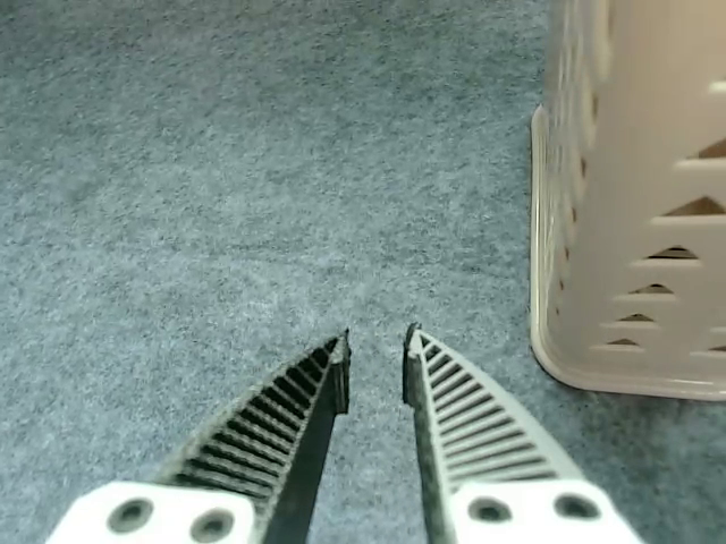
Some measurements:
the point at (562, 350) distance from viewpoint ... 7 inches.
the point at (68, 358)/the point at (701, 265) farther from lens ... The point at (68, 358).
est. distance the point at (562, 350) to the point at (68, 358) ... 8 inches.
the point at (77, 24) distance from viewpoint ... 16 inches.
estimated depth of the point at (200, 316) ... 9 inches.
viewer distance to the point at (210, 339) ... 9 inches.
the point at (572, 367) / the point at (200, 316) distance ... 6 inches.
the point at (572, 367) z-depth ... 7 inches.
